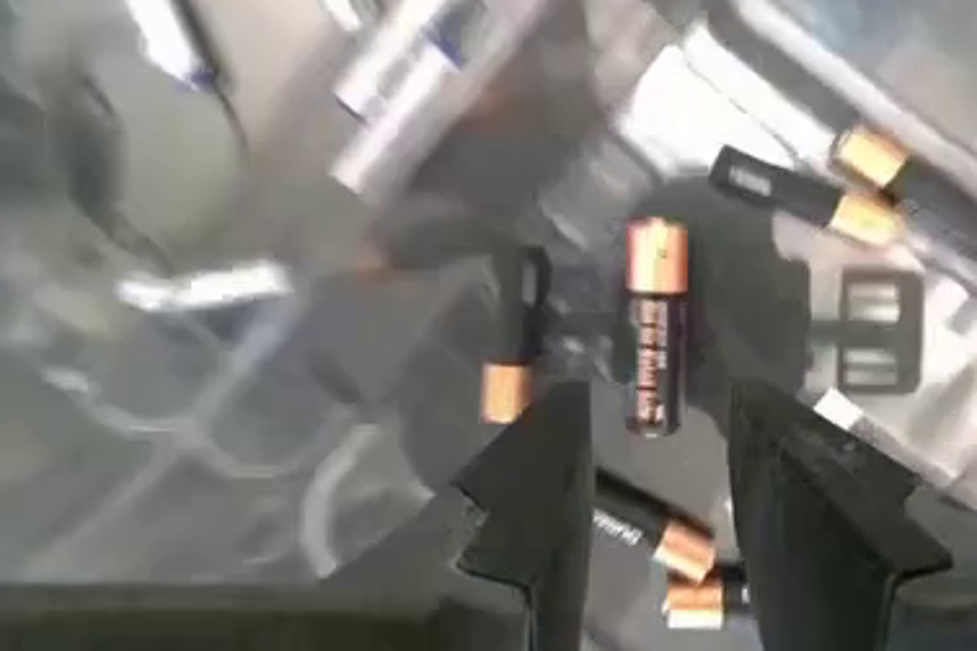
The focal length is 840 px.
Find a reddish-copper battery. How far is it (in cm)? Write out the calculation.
Position in the image: (657, 241)
Edges: (657, 218), (657, 435)
Size in pixels = 435 − 218 = 217 px
Actual size ≈ 5.0 cm
Distance from the camera = focal length × actual size / size in pixels = 840 × 5.0 / 217 = 19.4 cm
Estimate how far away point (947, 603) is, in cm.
5.6
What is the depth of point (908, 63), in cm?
19.0
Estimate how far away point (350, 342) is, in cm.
21.4
